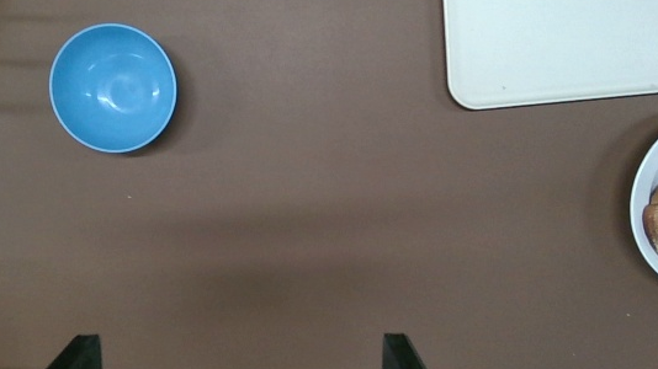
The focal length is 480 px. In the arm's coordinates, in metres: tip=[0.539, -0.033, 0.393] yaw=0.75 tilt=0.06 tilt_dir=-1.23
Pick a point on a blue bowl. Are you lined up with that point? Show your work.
Blue bowl: at (112, 84)
Going straight down, the gripper lands at: (273, 168)
Offset right in the image ≈ -0.179 m
Offset up in the image ≈ 0.100 m
Image right, in the arm's axes = (cos(yaw), sin(yaw)) = (cos(0.75), sin(0.75)) = (0.732, 0.682)
Image up, in the arm's axes = (-sin(yaw), cos(yaw)) = (-0.682, 0.732)
Move = offset right × image right + offset up × image up = -0.179 × (0.732, 0.682) + 0.100 × (-0.682, 0.732) = (-0.199, -0.049) m
New position = tip + move = (0.539, -0.033) + (-0.199, -0.049) = (0.340, -0.082) m
Length of the move = √((-0.199)² + (-0.049)²) = 0.205 m
Lined up (within 0.02 m)? 0.205 ≥ 0.02, so no
